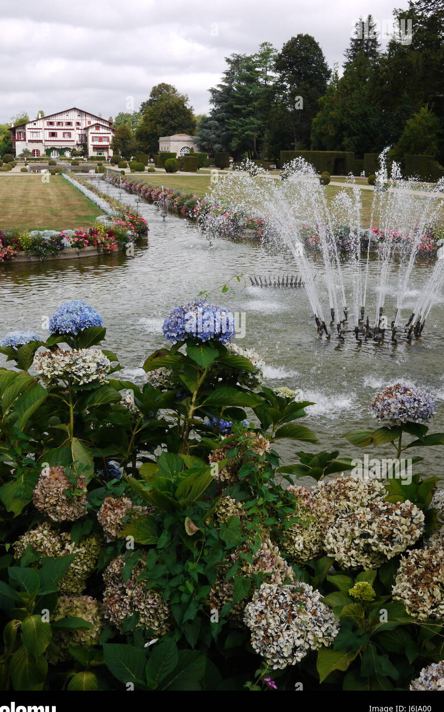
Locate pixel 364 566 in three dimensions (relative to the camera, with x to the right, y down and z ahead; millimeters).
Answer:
(455, 672, 2105)

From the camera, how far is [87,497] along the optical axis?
2323mm

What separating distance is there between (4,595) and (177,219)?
24.0m

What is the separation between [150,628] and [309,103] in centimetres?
6264

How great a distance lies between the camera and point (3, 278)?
1309 cm

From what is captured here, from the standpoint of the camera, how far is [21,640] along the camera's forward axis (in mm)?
1914

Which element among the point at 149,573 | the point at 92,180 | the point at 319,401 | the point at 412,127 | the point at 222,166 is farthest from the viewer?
the point at 222,166

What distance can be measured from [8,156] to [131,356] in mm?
74813

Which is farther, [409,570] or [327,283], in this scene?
[327,283]

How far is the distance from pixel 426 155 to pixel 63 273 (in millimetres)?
31690

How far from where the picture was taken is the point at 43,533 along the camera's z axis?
2.18m

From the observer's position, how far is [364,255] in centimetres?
1708

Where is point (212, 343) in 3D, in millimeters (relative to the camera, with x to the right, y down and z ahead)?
(-38, -50, 2507)

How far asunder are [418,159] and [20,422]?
132 feet

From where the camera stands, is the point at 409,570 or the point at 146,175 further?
the point at 146,175

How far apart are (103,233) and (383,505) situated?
14.9m

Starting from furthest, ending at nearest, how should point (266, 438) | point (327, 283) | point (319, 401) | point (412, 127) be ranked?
point (412, 127) > point (327, 283) > point (319, 401) > point (266, 438)

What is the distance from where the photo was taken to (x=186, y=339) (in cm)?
252

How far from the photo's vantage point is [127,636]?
2.01 m

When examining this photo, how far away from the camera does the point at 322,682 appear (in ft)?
6.36

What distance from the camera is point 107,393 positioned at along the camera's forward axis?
2.54m

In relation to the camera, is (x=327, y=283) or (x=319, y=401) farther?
(x=327, y=283)

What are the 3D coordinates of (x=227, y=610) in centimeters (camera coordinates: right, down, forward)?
(2, 73, 190)
